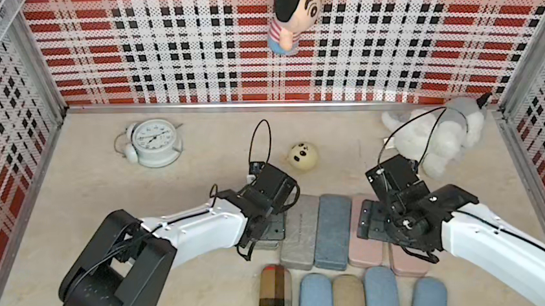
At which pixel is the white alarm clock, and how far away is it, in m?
(151, 143), 1.109 m
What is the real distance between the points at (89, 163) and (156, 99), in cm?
26.6
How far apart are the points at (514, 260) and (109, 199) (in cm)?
85.6
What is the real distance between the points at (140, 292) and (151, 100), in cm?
84.8
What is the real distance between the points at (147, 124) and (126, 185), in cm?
15.3
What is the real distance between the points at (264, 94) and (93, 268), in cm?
82.8
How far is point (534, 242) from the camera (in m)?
0.529
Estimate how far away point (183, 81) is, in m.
1.241
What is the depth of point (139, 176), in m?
1.108
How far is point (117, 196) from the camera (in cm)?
109.4
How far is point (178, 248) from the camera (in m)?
0.546
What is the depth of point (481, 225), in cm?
56.7
